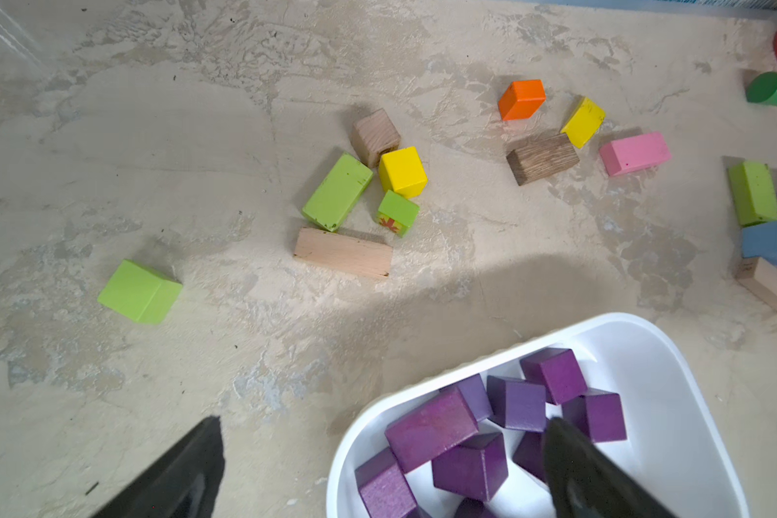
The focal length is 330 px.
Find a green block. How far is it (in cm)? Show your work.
Location: (334, 200)
Opposite edges: (316, 223), (360, 162)
Size in pixels = √((360 − 316)² + (223 − 162)²) = 75 px
True size ≈ 6.0 cm
Depth = focal length × true size ÷ size in pixels = 330 × 6.0 ÷ 75 = 26.4 cm
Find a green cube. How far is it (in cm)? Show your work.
Location: (399, 212)
Opposite edges: (380, 204), (413, 223)
Size in pixels = √((413 − 380)² + (223 − 204)²) = 38 px
True size ≈ 2.8 cm
Depth = focal length × true size ÷ size in pixels = 330 × 2.8 ÷ 38 = 24.3 cm
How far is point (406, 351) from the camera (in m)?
0.259
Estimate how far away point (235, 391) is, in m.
0.236
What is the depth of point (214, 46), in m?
0.295
